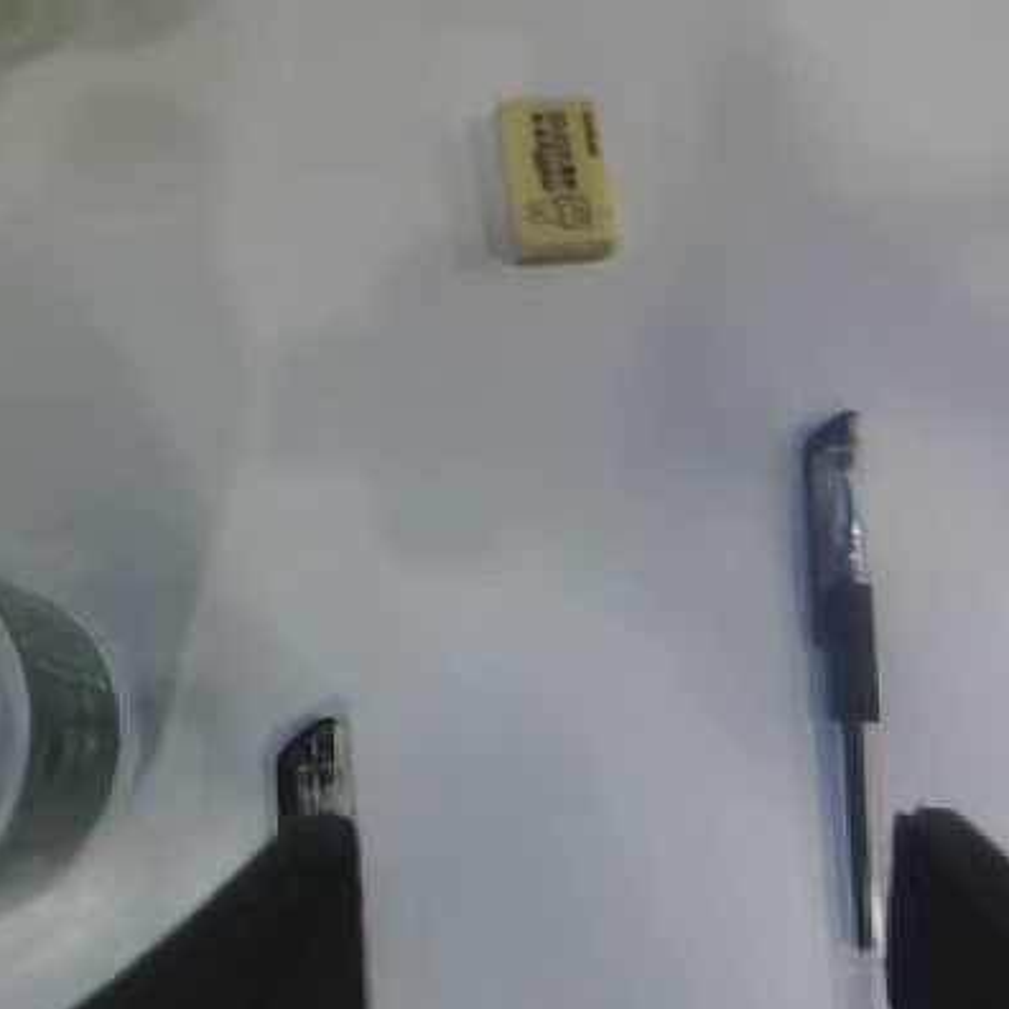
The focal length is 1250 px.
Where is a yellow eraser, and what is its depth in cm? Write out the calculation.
Pixel: (561, 197)
Opposite edges: (549, 99), (568, 261)
Apparent span = √((568 - 549)² + (261 - 99)²) = 163 px
Physical span ≈ 3.5 cm
Distance = focal length · physical span / apparent span = 1250 · 3.5 / 163 = 26.8 cm
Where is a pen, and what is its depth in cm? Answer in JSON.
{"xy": [839, 561], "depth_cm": 27.1}
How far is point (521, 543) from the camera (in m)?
0.266
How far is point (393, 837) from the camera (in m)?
0.251
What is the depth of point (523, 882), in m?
0.254
